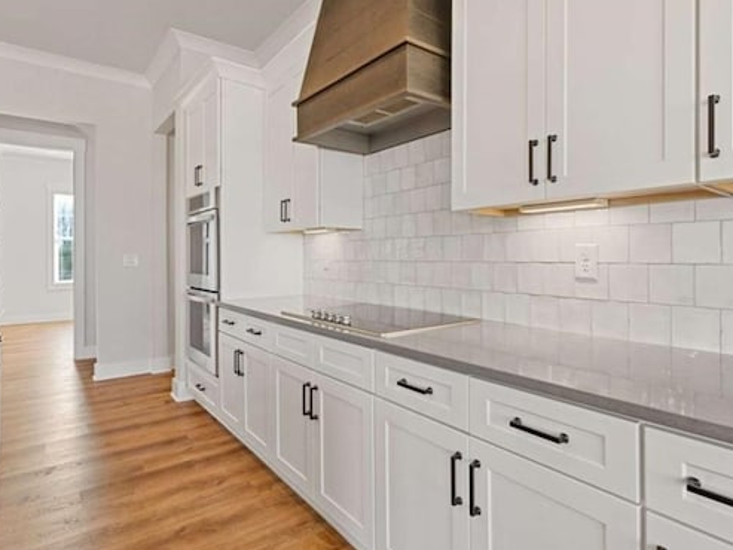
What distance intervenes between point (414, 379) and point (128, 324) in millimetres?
4196

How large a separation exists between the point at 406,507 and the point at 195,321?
2.55m

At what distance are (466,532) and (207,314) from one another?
97.8 inches

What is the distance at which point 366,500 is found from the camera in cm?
170

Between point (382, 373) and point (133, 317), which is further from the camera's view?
point (133, 317)

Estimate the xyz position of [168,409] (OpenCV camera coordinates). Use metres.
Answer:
(-1.50, 1.03, 3.73)

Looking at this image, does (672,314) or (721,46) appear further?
(672,314)

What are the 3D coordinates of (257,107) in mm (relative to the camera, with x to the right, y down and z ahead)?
(-755, -1182, 3342)

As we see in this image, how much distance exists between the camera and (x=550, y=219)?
1.69 meters

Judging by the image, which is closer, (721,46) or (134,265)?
(721,46)

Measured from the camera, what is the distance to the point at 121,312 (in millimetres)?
4827

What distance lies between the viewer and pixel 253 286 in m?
3.31

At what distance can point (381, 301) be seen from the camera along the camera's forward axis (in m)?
2.63

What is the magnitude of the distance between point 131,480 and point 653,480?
2558 mm

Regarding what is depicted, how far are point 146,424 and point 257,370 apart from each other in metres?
1.40

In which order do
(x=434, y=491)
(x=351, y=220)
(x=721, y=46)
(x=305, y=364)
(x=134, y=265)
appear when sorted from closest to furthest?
(x=721, y=46)
(x=434, y=491)
(x=305, y=364)
(x=351, y=220)
(x=134, y=265)

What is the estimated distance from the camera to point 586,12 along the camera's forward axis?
120 cm

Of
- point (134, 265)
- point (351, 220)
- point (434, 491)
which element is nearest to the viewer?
point (434, 491)

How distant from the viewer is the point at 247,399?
2701 mm

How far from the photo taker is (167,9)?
349cm

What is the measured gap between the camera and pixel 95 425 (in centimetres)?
343

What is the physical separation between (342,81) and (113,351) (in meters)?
3.95

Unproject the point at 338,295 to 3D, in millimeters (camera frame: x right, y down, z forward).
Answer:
(-173, 128, 3027)
